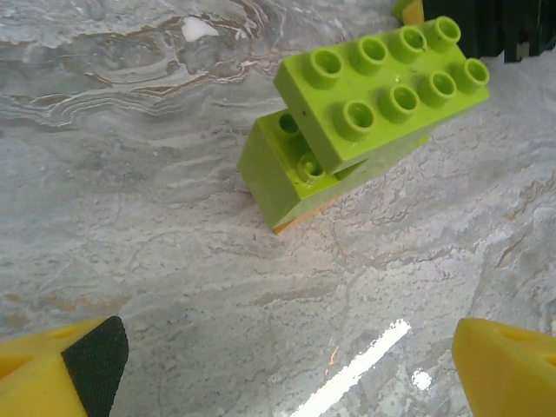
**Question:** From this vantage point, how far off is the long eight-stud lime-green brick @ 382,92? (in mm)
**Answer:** I'd estimate 93mm.

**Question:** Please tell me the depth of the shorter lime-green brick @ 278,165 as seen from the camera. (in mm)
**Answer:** The shorter lime-green brick @ 278,165 sits about 113mm away.

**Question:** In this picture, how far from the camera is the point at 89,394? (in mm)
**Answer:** Estimated at 78mm.

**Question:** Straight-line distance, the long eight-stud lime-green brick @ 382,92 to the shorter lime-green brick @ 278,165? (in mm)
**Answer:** About 39mm.

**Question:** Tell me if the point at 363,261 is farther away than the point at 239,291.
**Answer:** Yes

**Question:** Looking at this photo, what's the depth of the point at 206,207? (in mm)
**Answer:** It's 177mm away.

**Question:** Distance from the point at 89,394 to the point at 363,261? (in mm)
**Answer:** Straight line: 149mm.

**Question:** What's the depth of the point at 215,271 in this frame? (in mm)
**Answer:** The camera is 169mm from the point at 215,271.

